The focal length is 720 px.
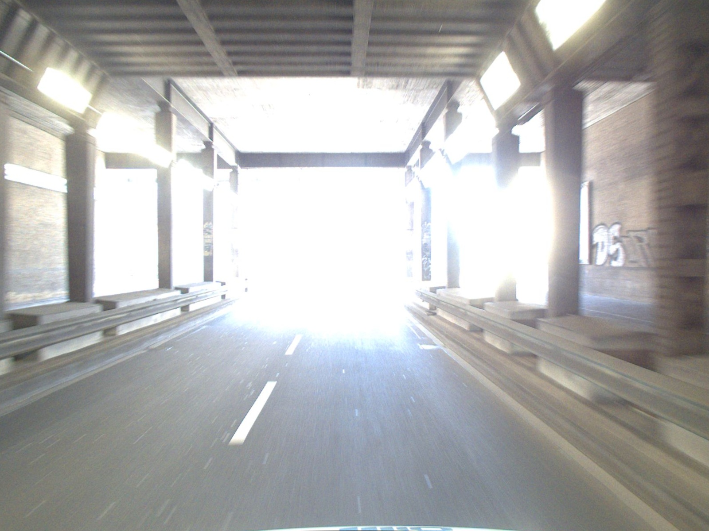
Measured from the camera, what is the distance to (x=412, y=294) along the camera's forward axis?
2460 cm

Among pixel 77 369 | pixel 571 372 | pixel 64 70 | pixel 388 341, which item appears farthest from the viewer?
pixel 388 341

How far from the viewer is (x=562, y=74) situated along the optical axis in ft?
31.0

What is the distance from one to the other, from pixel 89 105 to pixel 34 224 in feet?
45.5

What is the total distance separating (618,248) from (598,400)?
58.5 ft

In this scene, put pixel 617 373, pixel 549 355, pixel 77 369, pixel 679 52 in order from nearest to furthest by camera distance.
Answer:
pixel 679 52
pixel 617 373
pixel 549 355
pixel 77 369

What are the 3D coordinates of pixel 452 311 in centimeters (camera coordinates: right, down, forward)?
(214, 97, 1568)

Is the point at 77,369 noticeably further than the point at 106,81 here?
No

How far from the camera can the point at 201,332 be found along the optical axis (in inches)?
662

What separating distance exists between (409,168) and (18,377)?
24.6 metres

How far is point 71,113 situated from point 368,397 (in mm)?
7316

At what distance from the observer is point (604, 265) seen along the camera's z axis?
81.6 feet

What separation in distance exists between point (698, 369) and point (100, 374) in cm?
833

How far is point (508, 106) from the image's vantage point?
12.3 metres

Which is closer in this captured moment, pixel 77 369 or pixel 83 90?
pixel 77 369

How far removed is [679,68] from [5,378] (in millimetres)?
8095

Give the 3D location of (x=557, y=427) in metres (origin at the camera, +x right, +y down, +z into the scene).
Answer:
(1.93, 1.47, 6.80)

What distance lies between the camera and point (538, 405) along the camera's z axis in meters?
7.53

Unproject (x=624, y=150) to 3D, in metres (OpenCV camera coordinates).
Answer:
(8.72, -3.54, 23.06)

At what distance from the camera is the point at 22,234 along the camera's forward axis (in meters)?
24.1

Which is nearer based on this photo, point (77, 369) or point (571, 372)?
point (571, 372)

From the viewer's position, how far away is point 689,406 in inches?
202

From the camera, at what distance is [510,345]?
34.8ft
